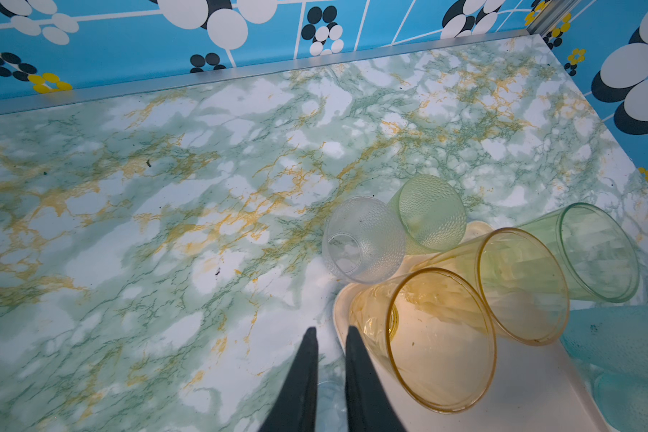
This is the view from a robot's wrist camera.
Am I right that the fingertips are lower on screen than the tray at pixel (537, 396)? No.
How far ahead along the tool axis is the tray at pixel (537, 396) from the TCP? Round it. About 0.11 meters.
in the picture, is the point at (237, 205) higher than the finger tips Yes.
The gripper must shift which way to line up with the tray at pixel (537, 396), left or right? I'm going with right.
